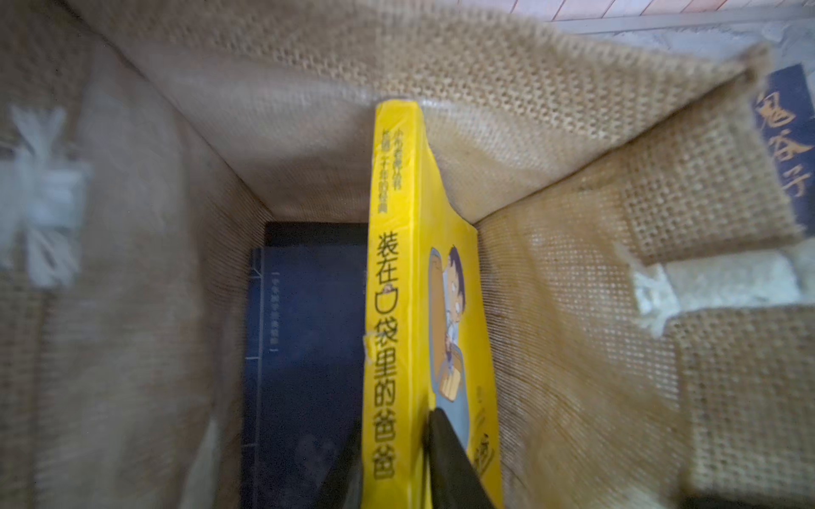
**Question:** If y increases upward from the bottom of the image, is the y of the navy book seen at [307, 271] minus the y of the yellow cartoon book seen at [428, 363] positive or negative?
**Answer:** positive

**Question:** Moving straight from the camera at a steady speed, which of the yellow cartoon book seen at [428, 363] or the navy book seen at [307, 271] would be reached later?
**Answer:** the navy book

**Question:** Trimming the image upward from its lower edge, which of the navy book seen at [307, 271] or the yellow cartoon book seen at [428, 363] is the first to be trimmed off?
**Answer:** the yellow cartoon book

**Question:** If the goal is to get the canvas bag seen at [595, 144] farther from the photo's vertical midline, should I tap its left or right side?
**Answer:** left

